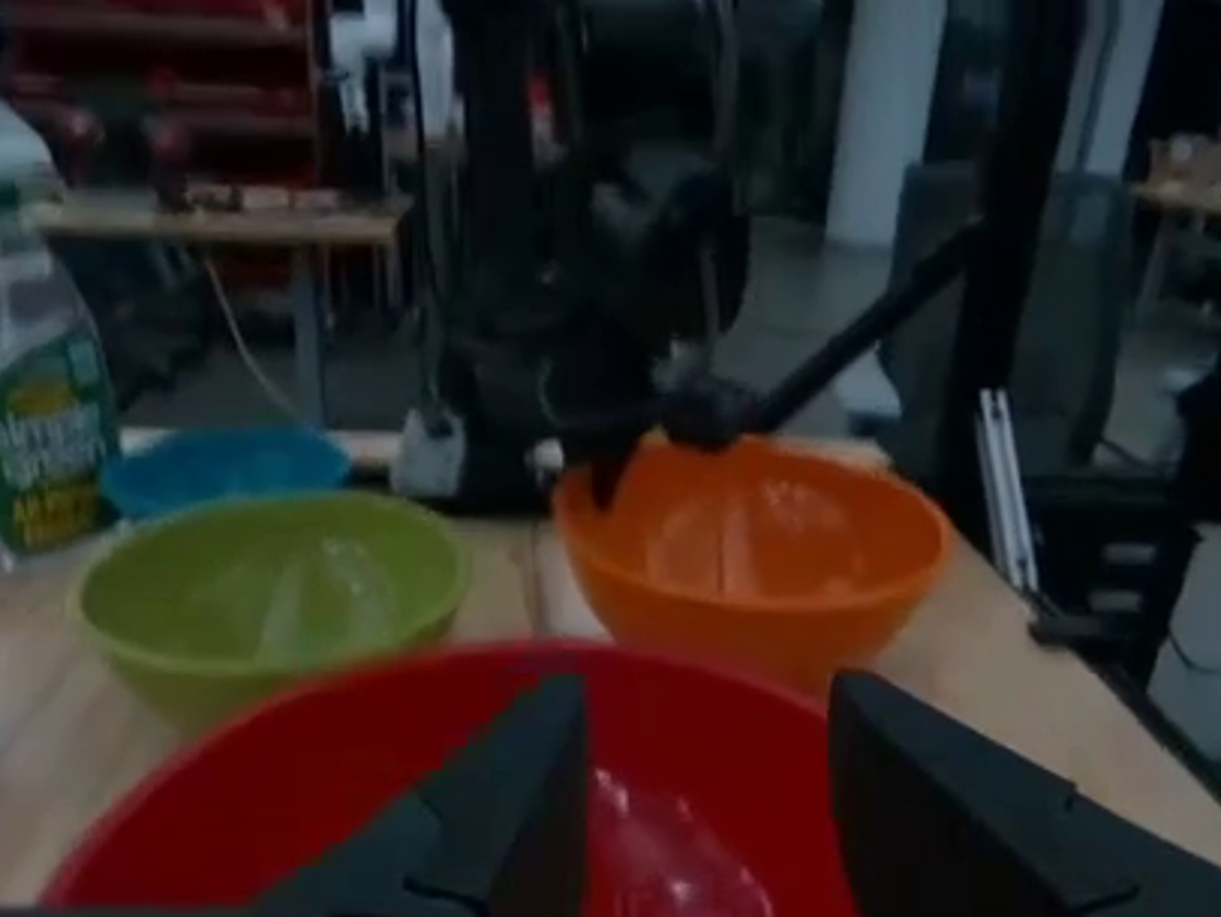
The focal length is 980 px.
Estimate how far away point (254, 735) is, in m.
0.313
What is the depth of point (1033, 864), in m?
0.064
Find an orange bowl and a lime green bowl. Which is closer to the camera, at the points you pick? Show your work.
Orange bowl: at (759, 557), depth ~ 60.7 cm
Lime green bowl: at (257, 590), depth ~ 52.1 cm
Depths: 52.1 < 60.7
Answer: lime green bowl
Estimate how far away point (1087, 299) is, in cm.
199.5
